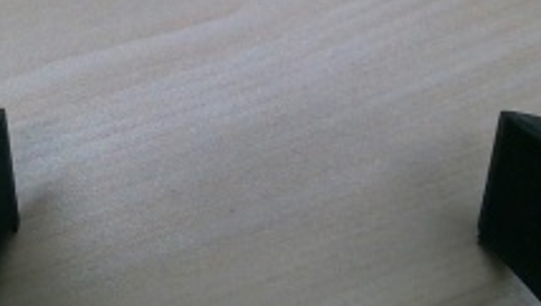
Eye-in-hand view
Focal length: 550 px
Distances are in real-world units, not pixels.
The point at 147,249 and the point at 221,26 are 5 cm apart.
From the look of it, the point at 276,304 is 10 cm from the camera.
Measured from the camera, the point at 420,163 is 12 cm away.
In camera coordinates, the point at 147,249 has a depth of 10 cm.
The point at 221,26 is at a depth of 12 cm.
